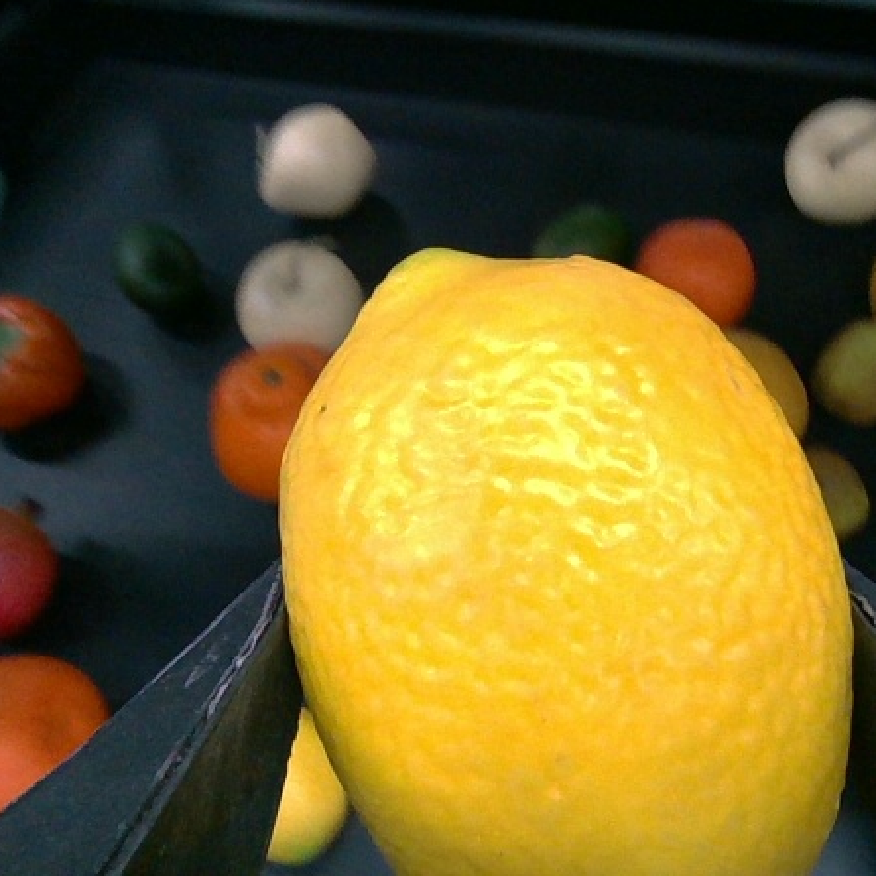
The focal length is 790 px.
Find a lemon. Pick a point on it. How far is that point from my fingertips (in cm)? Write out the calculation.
Where the fingertips would meet: at (553, 589), depth ≈ 10.0 cm
Lemon: at (573, 562), depth ≈ 7.1 cm
Forward = object depth - fingertip depth = 7.1 - 10.0 = -2.9 cm
Right of the fingertips ≈ 0.0 cm
Down from the fingertips ≈ -0.9 cm
Distance = √(forward² + right² + down²) = √((-2.9)² + 0.0² + (-0.9)²) = 3.0 cm
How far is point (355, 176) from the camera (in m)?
0.600
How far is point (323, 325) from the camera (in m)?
0.501
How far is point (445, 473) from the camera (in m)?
0.073
